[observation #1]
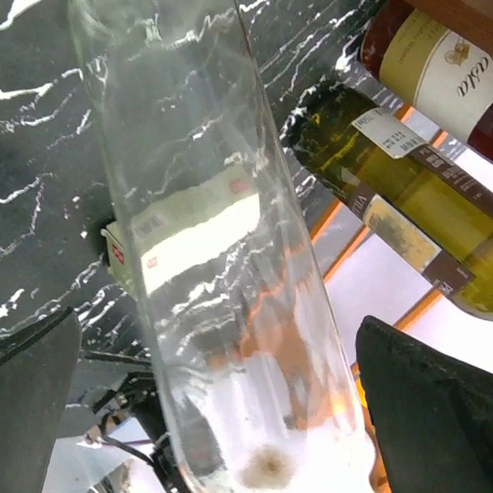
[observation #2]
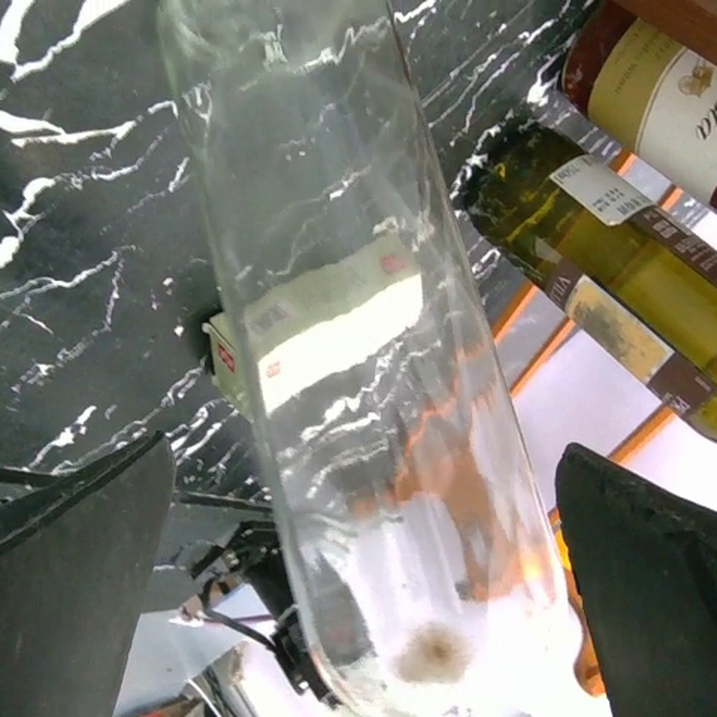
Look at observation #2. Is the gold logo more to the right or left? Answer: Right.
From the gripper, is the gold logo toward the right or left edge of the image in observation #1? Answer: Right.
